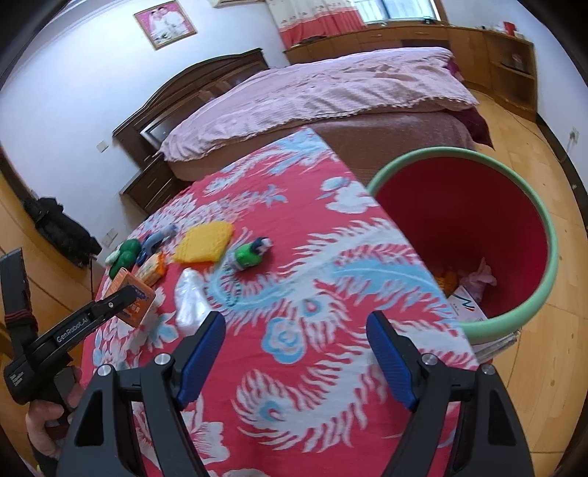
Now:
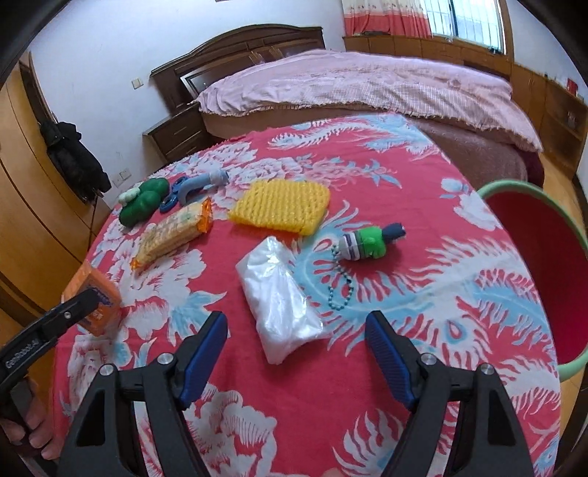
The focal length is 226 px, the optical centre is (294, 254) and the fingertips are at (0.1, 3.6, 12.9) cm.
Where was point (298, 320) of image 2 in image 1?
[200, 316]
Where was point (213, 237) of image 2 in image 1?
[168, 276]
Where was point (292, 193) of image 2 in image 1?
[205, 234]
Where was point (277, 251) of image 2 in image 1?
[191, 276]
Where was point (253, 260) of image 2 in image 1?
[177, 285]
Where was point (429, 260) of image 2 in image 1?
[294, 256]
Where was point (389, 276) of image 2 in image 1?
[264, 275]
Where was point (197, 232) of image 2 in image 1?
[158, 275]
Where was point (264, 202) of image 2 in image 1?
[191, 244]
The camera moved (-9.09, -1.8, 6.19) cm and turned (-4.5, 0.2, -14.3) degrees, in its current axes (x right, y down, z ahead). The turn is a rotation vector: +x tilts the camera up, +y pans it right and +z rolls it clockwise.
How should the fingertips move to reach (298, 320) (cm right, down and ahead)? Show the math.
Same point in image 1: (200, 316)
Lens distortion: too large to triangulate
Depth ≈ 11.3 cm
Right of the camera = (x - centre x) * depth / focal length = (298 - 294) * 11.3 / 226 = 0.2 cm
Down from the camera = (y - centre y) * depth / focal length = (320 - 254) * 11.3 / 226 = 3.3 cm
From the fingertips = (right, down, depth) - fingertips = (0.2, 3.3, 11.3) - (0.1, 3.6, 12.9) = (0.1, -0.3, -1.6) cm
Between the fingers? yes
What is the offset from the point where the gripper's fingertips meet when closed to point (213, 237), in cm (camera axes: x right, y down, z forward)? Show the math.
Same point in image 1: (168, 276)
Lens distortion: too large to triangulate
Depth ≈ 20.1 cm
Right of the camera ≈ -7.6 cm
Down from the camera ≈ -1.6 cm
From the fingertips = (right, down, depth) - fingertips = (-7.6, -1.6, 20.1) - (0.1, 3.6, 12.9) = (-7.7, -5.2, 7.2) cm
Between the fingers? no
